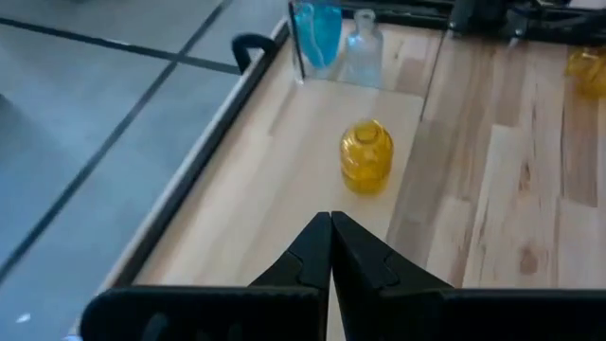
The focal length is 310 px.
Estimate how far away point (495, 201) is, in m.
0.41
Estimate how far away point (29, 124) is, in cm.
201.2
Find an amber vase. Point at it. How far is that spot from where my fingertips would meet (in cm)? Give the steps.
Where the fingertips would meet: at (333, 226), depth ≈ 11.0 cm
Amber vase: at (366, 156), depth ≈ 33.8 cm
Ahead = object depth - fingertip depth = 33.8 - 11.0 = 22.8 cm
Right of the fingertips ≈ 5.8 cm
Down from the fingertips ≈ -3.7 cm
Distance = √(ahead² + right² + down²) = √(22.8² + 5.8² + (-3.7)²) = 23.8 cm
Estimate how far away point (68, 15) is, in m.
2.69
